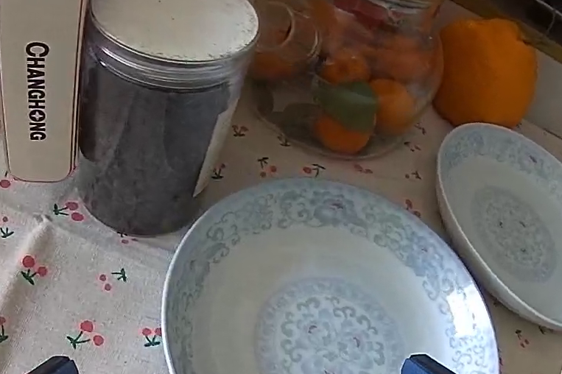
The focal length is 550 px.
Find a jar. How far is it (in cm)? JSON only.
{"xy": [171, 34], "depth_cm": 18.0}
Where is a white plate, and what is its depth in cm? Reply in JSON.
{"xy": [299, 297], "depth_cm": 25.6}
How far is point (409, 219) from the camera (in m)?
0.271
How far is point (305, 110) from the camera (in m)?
0.304
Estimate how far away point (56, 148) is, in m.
0.212
